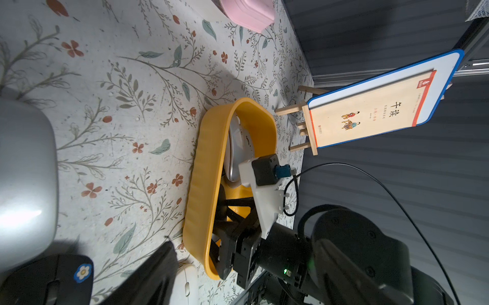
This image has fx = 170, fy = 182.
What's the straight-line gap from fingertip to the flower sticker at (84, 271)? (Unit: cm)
15.4 centimeters
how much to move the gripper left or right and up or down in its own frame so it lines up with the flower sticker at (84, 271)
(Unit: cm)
13.7 centimeters left and 6.4 centimeters down
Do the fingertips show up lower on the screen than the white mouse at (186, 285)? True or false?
false
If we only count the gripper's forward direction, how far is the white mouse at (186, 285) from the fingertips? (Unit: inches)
2.9 inches
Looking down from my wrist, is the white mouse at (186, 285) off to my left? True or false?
true
